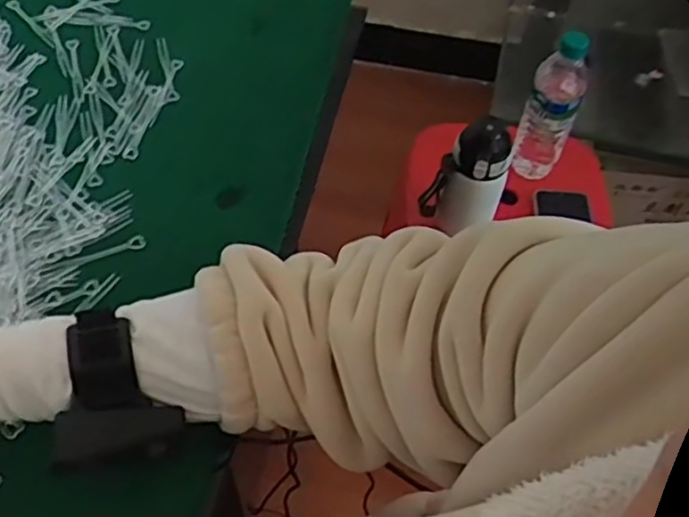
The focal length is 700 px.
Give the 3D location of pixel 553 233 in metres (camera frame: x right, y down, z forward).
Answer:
(0.107, -0.013, 0.361)

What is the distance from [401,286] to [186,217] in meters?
0.230

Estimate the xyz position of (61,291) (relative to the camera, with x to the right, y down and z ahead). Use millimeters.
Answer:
(-201, 24, 499)

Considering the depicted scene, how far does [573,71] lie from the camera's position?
86.4 centimetres

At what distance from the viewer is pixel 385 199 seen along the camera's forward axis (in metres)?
1.519

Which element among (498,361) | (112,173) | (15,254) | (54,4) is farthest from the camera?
(54,4)

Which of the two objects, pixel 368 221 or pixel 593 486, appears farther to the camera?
pixel 368 221

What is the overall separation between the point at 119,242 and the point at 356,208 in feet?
3.370

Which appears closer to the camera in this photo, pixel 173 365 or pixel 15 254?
pixel 173 365

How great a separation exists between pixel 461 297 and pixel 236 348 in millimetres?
136

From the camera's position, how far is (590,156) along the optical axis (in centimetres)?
127.7

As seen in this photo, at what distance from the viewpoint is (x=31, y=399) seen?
40.1cm

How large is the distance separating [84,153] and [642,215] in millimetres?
1158

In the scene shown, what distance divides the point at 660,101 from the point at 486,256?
86.3 centimetres

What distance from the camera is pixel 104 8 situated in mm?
683

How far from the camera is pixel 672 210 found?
1.394m

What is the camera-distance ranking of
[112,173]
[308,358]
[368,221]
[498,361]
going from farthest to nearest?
[368,221], [112,173], [308,358], [498,361]

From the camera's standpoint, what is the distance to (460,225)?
3.057 feet

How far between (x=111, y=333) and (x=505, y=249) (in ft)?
0.748

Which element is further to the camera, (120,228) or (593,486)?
(120,228)

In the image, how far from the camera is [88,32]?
663mm

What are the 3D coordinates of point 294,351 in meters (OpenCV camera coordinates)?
(-0.029, 0.053, 0.403)

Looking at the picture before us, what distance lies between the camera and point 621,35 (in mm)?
1284
